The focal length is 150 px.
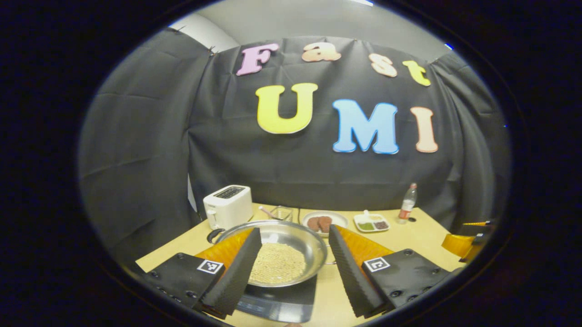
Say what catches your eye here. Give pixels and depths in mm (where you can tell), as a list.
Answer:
- induction cooktop [279, 301]
- table [422, 236]
- pot [282, 251]: 345 mm
- boxy white toaster [228, 206]: 494 mm

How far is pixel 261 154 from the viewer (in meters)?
0.792

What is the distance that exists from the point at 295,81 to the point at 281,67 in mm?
171

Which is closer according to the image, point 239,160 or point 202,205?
point 239,160

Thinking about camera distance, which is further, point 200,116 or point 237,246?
point 200,116

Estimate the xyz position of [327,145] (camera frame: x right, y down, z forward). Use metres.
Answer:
(0.189, -0.121, 0.732)

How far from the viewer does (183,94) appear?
2.235ft

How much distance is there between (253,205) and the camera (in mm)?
807

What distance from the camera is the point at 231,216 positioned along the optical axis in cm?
51.1

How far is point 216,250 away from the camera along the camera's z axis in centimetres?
8.9

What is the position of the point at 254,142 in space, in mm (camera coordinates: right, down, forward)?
(-203, -145, 785)

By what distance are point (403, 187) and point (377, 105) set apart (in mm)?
561

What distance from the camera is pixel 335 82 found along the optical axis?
0.683 metres

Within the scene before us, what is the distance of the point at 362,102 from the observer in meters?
0.672

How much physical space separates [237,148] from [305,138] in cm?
40.0

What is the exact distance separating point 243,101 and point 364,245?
3.028 ft

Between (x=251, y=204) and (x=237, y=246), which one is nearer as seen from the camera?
(x=237, y=246)

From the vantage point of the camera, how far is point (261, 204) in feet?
2.720
